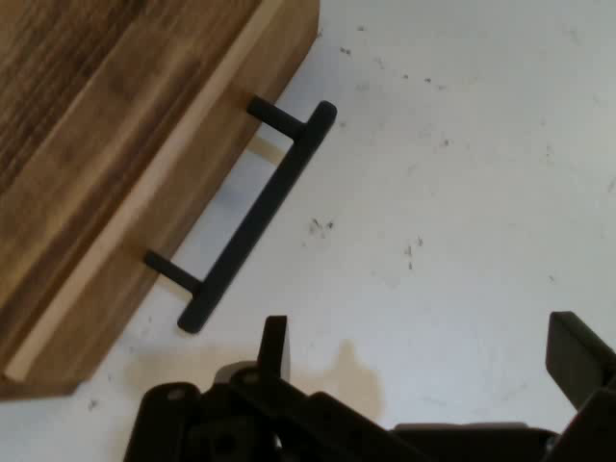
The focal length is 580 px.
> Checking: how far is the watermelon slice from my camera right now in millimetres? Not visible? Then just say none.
none
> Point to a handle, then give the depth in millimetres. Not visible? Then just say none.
(x=255, y=221), 378 millimeters
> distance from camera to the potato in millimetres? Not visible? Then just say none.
none
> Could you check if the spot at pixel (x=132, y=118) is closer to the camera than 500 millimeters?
yes
